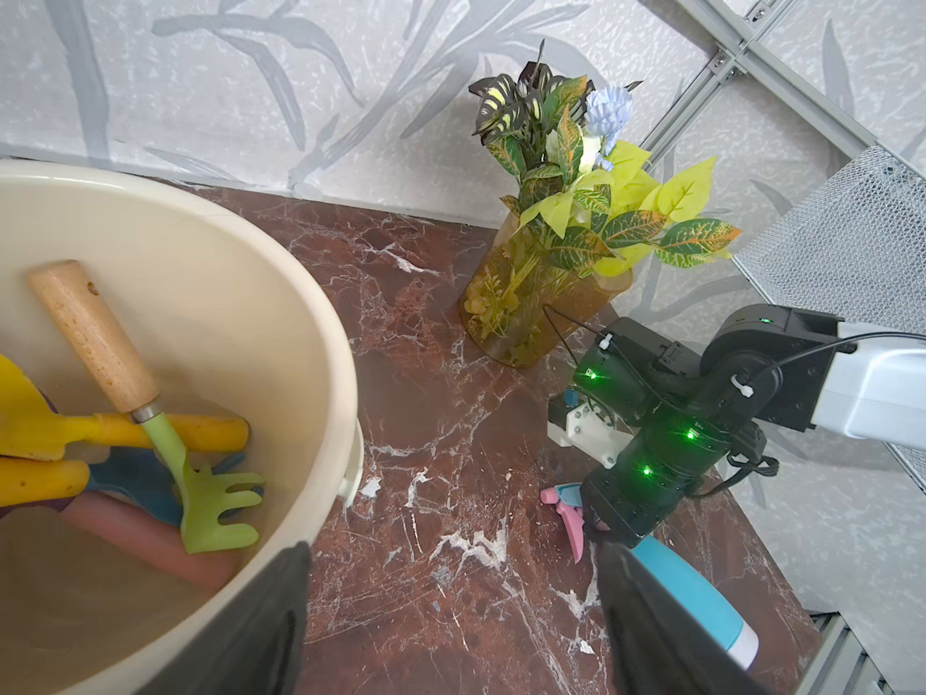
For the yellow scoop at <0, 406>, what's the left/right correction for the gripper? (Unit: metres)
Answer: left 0.210
How deep is the yellow scoop at <0, 406> relative to the fingertips, in the gripper's pointing direction? (Unit: metres) Number only.
Answer: 0.087
